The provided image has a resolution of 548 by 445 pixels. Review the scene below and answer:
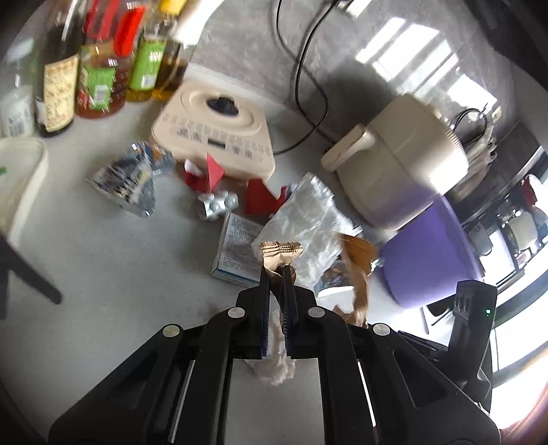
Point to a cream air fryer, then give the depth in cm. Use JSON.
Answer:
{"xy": [397, 164], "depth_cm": 31.8}

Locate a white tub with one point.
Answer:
(21, 178)

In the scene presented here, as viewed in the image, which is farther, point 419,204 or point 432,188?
point 419,204

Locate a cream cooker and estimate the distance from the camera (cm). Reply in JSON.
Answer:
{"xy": [216, 137], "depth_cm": 25.2}

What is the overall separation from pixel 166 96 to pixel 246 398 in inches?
16.74

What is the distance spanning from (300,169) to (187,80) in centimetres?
27.5

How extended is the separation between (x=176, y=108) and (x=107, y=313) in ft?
0.854

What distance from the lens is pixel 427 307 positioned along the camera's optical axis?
1.264 ft

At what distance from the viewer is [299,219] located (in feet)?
0.662

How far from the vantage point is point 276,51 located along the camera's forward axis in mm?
305

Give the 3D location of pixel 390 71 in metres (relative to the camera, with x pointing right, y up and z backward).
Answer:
(0.267, 0.337, -0.335)

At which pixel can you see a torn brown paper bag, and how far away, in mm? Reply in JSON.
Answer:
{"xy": [281, 250], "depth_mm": 143}

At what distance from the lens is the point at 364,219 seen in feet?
1.342

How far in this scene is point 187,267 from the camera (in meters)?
0.172

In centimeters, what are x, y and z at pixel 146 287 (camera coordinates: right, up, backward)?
(-10.2, -5.4, -14.1)

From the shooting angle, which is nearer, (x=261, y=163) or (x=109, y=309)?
(x=109, y=309)

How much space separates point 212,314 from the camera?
0.159m

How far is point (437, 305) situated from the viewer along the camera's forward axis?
0.414m

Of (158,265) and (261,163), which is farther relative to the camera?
(261,163)

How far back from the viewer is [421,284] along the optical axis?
27.1 cm

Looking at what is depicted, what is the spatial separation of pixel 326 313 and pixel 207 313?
119mm
